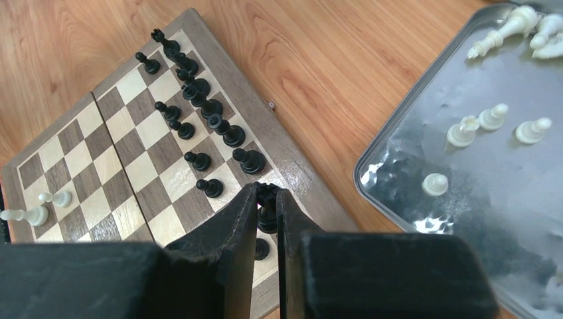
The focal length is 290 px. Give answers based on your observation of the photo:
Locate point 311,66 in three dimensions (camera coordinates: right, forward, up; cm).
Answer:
(3.0, 26.6, 8.6)

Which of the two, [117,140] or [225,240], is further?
[117,140]

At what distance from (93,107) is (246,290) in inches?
11.52

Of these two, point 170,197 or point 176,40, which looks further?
point 176,40

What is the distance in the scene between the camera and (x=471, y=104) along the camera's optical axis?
0.215 metres

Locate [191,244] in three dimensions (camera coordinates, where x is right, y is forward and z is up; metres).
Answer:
(-0.023, 0.076, -0.023)

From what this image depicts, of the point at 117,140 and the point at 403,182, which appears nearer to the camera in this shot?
the point at 403,182

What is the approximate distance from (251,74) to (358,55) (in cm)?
10.3

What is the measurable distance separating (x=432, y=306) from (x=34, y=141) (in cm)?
41.1

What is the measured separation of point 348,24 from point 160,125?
0.658ft

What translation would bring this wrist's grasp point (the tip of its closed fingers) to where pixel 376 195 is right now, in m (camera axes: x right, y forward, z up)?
(0.081, 0.068, -0.011)

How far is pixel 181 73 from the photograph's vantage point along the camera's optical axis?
235 mm

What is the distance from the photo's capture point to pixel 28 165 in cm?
31.1

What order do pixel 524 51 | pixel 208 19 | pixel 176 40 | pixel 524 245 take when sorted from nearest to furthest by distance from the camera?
pixel 524 245 < pixel 524 51 < pixel 176 40 < pixel 208 19

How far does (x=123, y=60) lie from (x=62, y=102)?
10.1cm

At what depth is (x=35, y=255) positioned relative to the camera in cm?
3.3

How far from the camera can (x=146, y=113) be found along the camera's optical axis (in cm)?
27.8

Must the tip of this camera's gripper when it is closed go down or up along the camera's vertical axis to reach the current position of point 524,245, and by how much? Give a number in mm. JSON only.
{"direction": "down", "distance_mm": 39}

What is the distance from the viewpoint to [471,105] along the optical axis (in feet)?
0.704

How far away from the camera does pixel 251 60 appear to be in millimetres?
288

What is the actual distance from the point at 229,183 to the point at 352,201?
10.0 centimetres

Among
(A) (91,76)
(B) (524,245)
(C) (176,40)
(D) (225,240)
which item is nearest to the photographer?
(D) (225,240)

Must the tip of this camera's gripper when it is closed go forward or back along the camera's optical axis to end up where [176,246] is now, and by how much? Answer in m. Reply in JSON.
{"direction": "back", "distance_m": 0.075}

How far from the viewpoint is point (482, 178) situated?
20.0cm

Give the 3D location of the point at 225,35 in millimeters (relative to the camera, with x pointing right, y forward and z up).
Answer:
(-57, 307, 132)

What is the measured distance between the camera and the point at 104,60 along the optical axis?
35.6 centimetres

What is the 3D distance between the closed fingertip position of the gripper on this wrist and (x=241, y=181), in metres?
0.083
